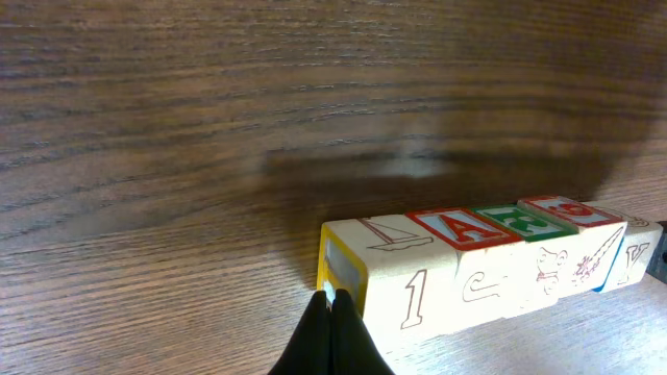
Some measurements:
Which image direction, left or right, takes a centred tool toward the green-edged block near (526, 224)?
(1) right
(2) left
(1) right
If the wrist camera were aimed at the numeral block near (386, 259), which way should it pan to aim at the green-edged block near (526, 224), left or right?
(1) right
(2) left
(1) right
